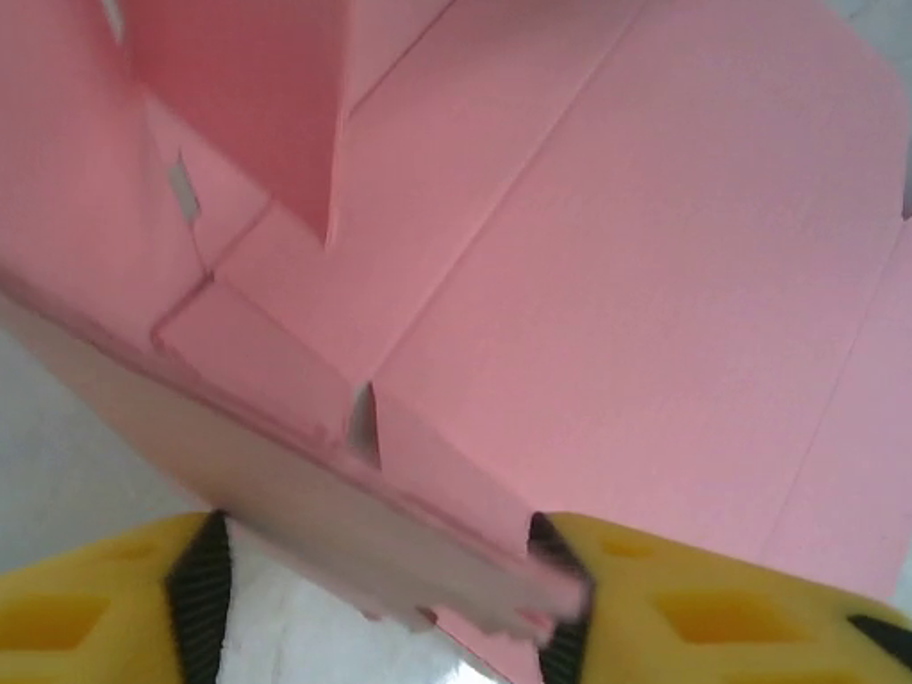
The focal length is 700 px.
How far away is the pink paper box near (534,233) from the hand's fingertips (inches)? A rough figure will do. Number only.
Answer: 4
